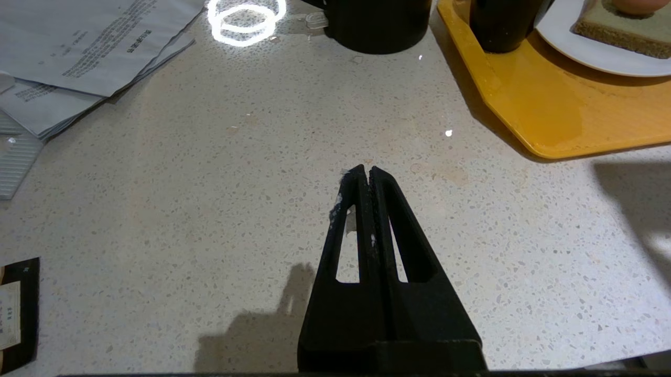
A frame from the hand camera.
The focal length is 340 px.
Input: Tell me the distance from the viewpoint to point (476, 65). Reply in plain English.
Output: 36.5cm, roughly.
Input: Point (514, 283) to point (476, 65), how far? Reply in plain English.
Output: About 23.0cm.
Input: Compare the depth of point (514, 283) and point (240, 70). Which is farther? Reply in plain English.
Output: My answer is point (240, 70).
